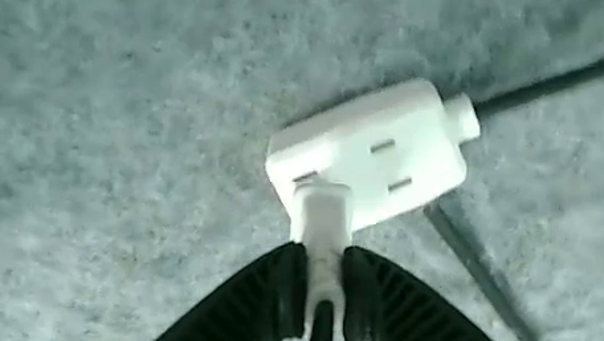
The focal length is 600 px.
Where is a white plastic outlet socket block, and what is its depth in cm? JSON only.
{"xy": [386, 145], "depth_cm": 15.2}
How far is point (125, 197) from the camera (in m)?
0.170
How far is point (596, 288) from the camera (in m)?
0.199
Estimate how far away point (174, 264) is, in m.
0.180
